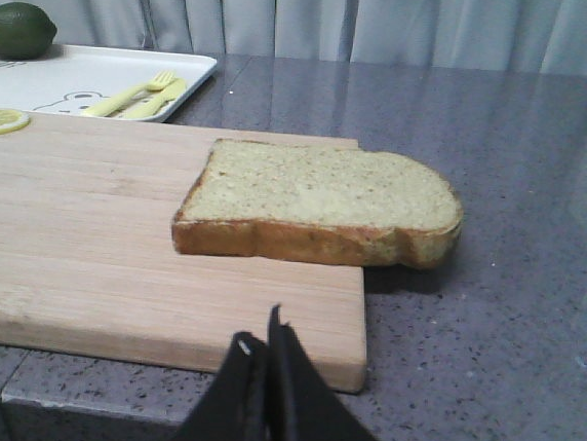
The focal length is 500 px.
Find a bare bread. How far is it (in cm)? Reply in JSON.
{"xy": [318, 205], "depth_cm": 25.6}
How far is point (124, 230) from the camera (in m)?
0.264
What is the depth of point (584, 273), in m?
0.273
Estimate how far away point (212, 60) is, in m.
0.625
